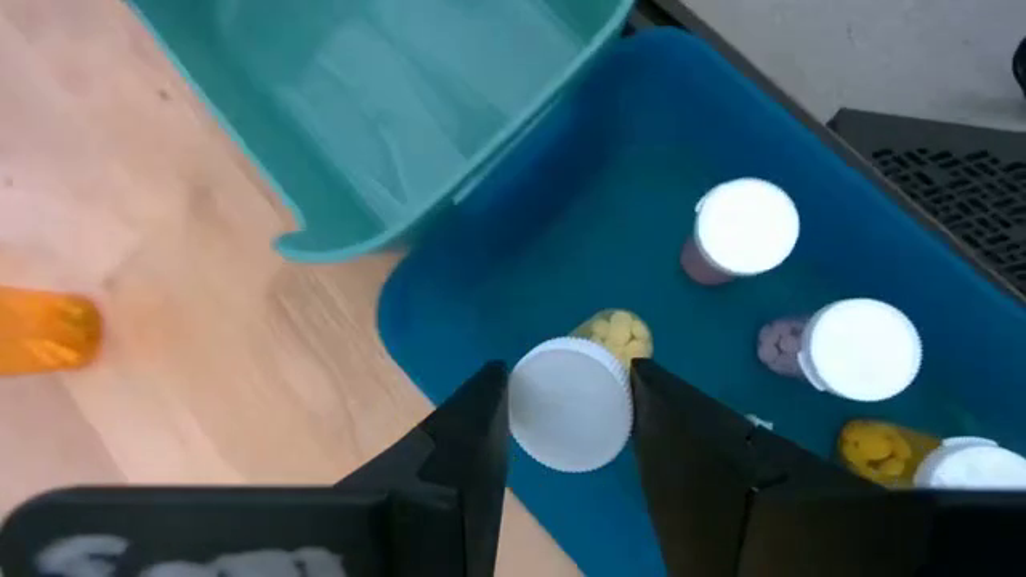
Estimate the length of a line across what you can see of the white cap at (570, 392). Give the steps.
True span ~ 2.7 cm
Edges: (570, 337), (570, 472)
Span in pixels = 472 - 337 = 135 px
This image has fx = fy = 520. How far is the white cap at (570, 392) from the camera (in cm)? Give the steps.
Distance = focal length * true span / span in pixels = 520 * 2.7 / 135 = 10.4 cm
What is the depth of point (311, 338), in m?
0.23
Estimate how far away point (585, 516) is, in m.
0.16
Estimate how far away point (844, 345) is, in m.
0.13
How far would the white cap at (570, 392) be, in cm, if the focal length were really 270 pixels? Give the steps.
Distance = focal length * true span / span in pixels = 270 * 2.7 / 135 = 5.4 cm
